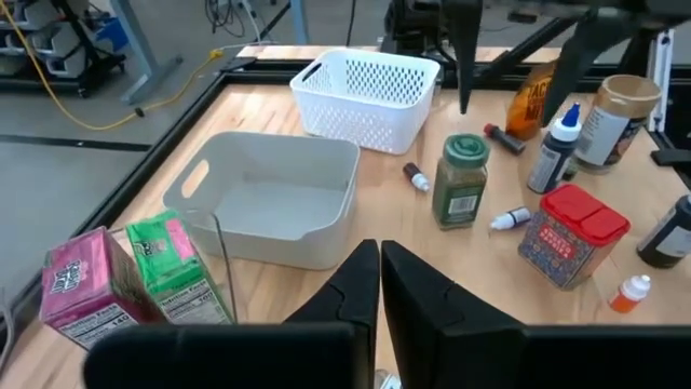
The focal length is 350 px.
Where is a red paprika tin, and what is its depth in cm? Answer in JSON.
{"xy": [577, 227], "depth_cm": 30.6}
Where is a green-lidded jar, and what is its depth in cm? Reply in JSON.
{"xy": [461, 172], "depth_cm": 35.3}
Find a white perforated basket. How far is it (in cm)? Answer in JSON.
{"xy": [390, 88], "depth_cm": 59.3}
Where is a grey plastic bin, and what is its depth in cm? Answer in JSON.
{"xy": [276, 185], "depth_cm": 47.9}
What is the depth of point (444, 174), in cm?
36.6
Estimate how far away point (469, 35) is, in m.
0.252
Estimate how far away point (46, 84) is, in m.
2.407
